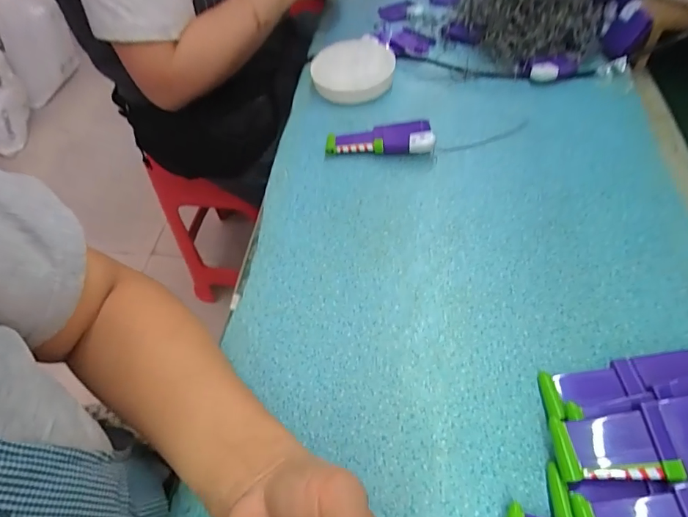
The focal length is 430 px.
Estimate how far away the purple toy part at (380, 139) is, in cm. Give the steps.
Opposite edges: (325, 144), (435, 136)
Physical size ≈ 12.4 cm
Size in pixels = √((435 - 325)² + (144 - 136)²) = 110 px
Distance = focal length × physical size / size in pixels = 430 × 12.4 / 110 = 48.5 cm
